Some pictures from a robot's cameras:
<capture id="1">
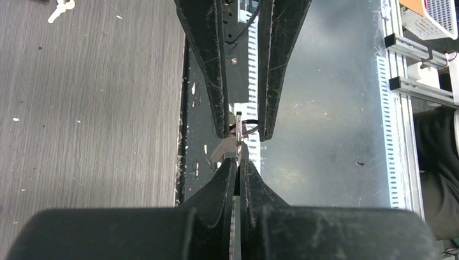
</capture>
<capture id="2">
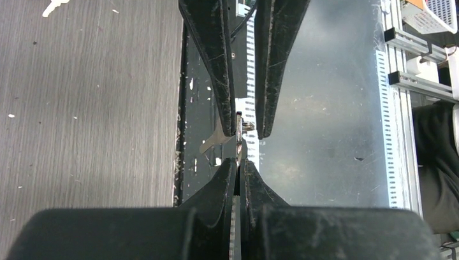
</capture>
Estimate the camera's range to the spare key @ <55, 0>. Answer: 35.6 cm, roughly.
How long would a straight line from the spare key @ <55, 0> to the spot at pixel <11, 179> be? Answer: approx 22.5 cm
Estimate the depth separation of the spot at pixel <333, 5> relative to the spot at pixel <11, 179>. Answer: The spot at pixel <333, 5> sits 29.6 cm further back.
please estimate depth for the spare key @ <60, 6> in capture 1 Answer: Approximately 36.2 cm.
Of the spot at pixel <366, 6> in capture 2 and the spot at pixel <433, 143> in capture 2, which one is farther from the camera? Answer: That would be the spot at pixel <433, 143> in capture 2.
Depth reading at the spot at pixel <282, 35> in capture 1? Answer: Estimated at 10.5 cm.
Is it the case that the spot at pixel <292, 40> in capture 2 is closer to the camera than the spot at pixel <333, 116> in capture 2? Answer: Yep
